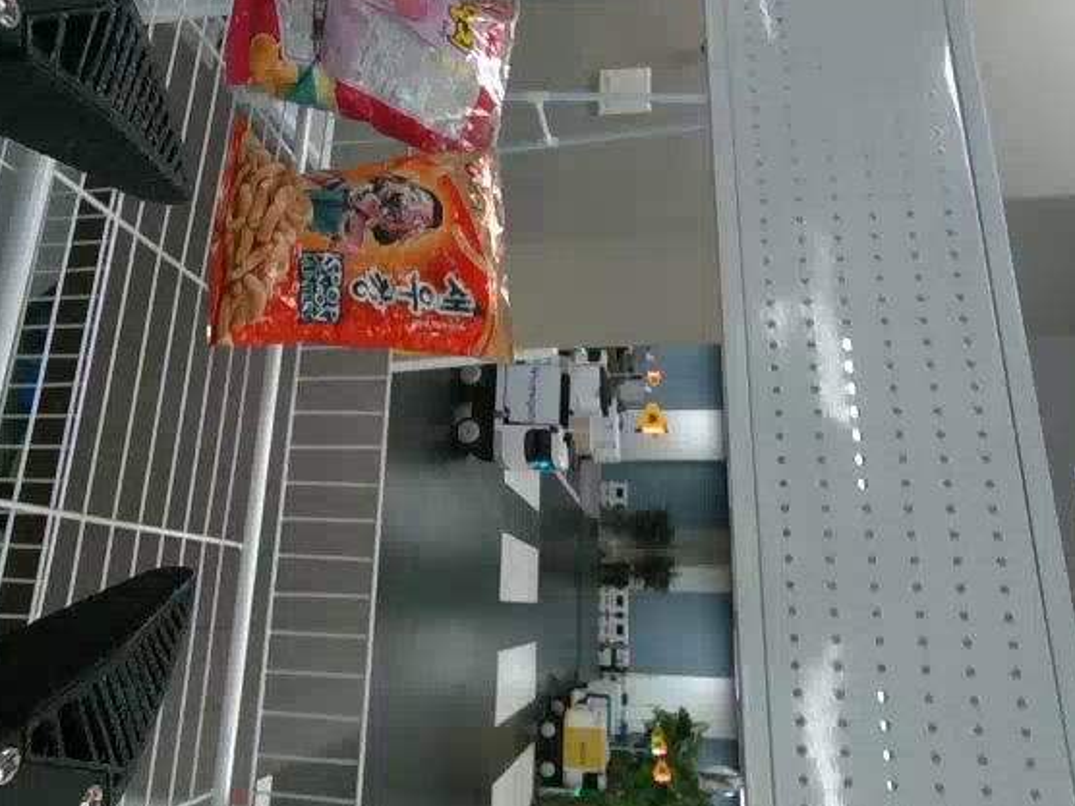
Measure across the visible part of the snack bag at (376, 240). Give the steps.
True span: about 20.1 cm
Edges: (217, 233), (499, 247)
Span in the image = sqrt((499 - 217)^2 + (247 - 233)^2) = 282 px
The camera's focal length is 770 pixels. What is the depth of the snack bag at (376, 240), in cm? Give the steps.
Depth = focal length * true span / span in the image = 770 * 20.1 / 282 = 54.9 cm
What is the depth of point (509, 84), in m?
1.84
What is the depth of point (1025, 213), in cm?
154.9
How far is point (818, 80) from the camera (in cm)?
57.8
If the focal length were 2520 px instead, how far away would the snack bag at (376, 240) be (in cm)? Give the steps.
Depth = focal length * true span / span in the image = 2520 * 20.1 / 282 = 179.6 cm
